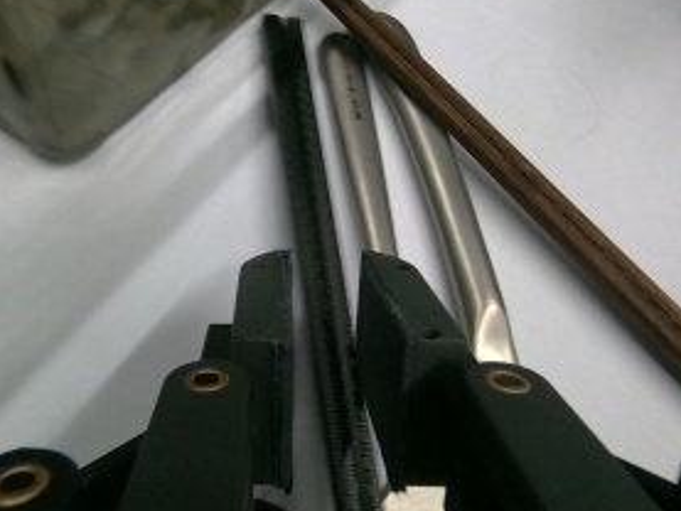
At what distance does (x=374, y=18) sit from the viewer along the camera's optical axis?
0.550ft

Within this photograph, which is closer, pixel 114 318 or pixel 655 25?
pixel 114 318

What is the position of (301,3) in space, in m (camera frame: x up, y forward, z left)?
(0.086, 0.182, 0.014)

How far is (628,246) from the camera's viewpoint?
0.167 m

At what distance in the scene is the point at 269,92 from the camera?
6.32 inches

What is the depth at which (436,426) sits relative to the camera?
76 millimetres

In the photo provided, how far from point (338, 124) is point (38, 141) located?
81mm

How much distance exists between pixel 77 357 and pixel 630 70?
0.212m

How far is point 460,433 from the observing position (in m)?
0.071

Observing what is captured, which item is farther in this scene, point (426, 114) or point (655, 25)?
point (655, 25)

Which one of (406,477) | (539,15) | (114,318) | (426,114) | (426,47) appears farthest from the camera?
(539,15)

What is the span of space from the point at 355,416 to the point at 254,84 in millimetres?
107

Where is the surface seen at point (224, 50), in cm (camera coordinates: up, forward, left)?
(6.4, 16.4, 3.6)

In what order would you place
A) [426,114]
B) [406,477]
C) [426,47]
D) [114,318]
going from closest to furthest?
[406,477]
[114,318]
[426,114]
[426,47]

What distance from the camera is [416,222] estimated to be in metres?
0.149

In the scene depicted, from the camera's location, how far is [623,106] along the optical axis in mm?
199

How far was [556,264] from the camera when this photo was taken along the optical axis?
157 mm

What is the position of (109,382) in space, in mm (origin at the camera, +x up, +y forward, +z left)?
(-28, 110, 50)

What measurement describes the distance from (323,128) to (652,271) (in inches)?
4.10

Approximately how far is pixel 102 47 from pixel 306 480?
0.100 meters

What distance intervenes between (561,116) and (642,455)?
0.108 metres

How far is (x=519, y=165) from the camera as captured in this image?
0.155 metres

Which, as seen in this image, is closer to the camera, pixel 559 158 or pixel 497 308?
pixel 497 308
